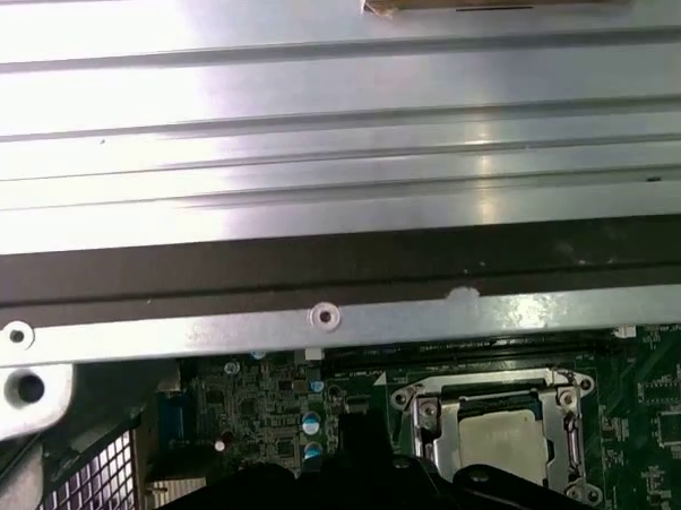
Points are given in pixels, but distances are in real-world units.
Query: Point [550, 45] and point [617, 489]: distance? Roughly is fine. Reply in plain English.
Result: The distance is about 24 cm.
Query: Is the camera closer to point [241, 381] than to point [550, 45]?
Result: yes
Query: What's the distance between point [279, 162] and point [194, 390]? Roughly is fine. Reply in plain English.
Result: approx 13 cm
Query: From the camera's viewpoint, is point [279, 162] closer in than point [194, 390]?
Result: no
